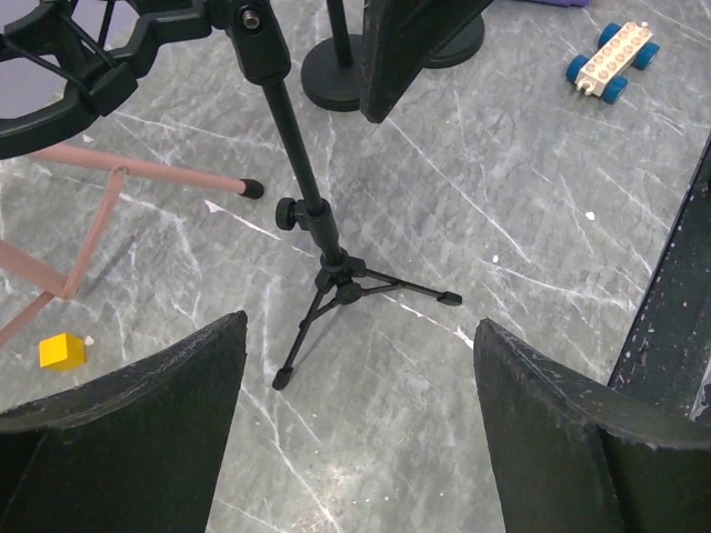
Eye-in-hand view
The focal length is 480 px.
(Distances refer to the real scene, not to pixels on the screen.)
Input: Distance, point (432, 110) to point (271, 168)?
Output: 19.1 cm.
Input: what depth is point (338, 408) at
Output: 41.7 cm.
Input: For this image, is point (432, 110) less than 100 cm away from the camera? (yes/no)
Output: Yes.
Input: What's the z-distance of point (271, 168) from the camera?
Output: 53.0 cm.
Input: Looking at this photo, what's the depth of point (23, 74)?
Output: 57.9 cm.
